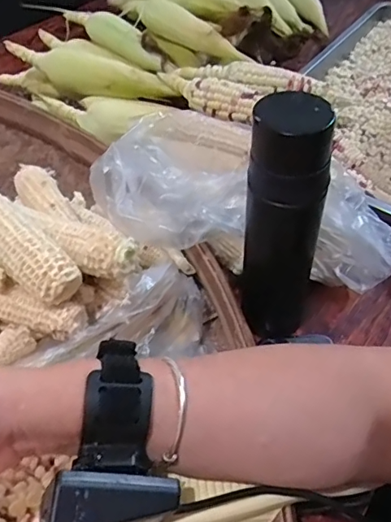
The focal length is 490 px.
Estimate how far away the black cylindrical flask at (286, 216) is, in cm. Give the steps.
Edge pixels: (296, 90), (275, 339)
Physical size ≈ 21.7 cm
Size in the image = √((296 - 275)² + (339 - 90)²) = 250 px
Distance from the camera = focal length × physical size / size in the image = 490 × 21.7 / 250 = 42.5 cm
